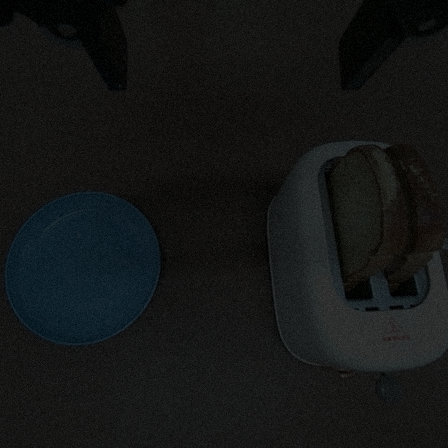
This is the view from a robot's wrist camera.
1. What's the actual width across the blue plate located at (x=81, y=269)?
About 20.0 centimeters
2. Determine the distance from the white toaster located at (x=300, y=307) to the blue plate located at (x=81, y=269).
About 28.9 centimeters
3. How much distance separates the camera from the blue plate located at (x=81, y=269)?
About 47.8 centimeters
